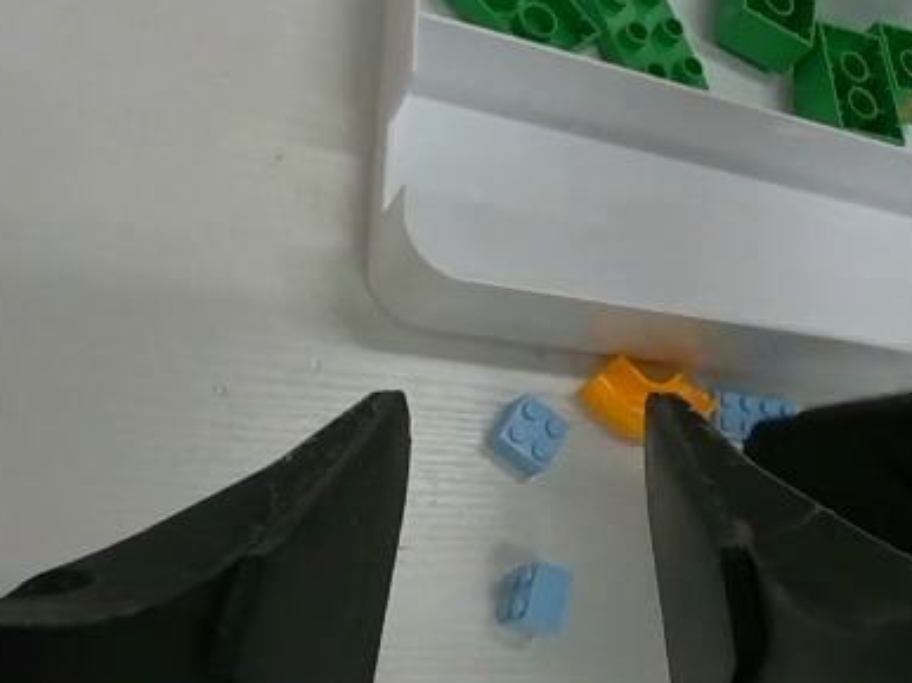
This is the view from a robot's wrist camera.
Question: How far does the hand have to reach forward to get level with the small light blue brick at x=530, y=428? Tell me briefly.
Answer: 5.1 centimeters forward.

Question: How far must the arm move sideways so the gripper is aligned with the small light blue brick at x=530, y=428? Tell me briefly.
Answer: About 0.6 centimeters to the left.

